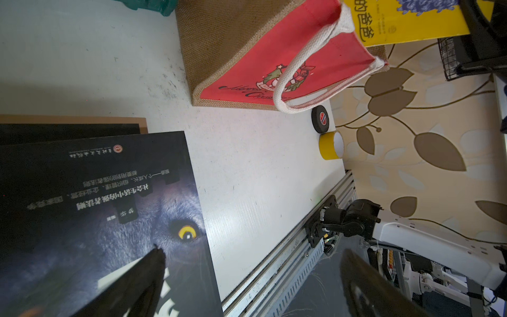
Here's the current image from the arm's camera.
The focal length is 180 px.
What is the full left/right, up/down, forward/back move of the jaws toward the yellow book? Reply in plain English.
18.9 centimeters right, 13.6 centimeters up and 23.7 centimeters forward from the fingertips.

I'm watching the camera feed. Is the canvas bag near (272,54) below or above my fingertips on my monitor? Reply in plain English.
In the photo, the canvas bag near (272,54) is above the fingertips.

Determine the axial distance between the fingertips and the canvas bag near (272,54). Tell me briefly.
Approximately 20.1 centimeters.

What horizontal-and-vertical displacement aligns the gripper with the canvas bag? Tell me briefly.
Approximately 2.5 centimeters right and 9.7 centimeters up.

